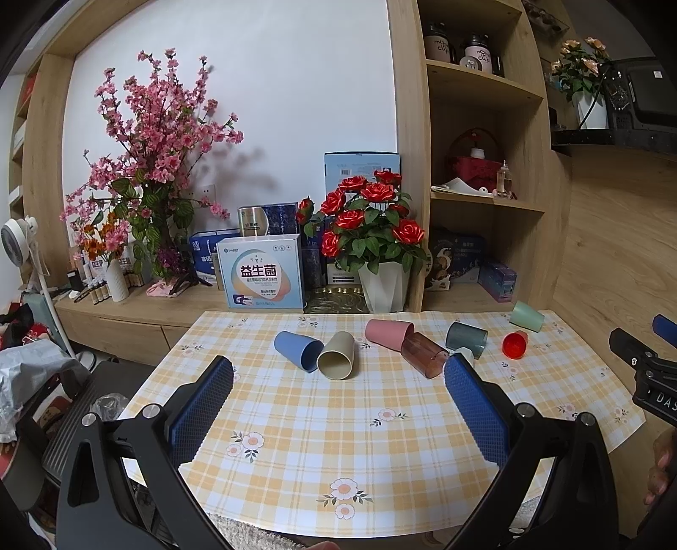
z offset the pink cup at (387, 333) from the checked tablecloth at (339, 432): 19.6 cm
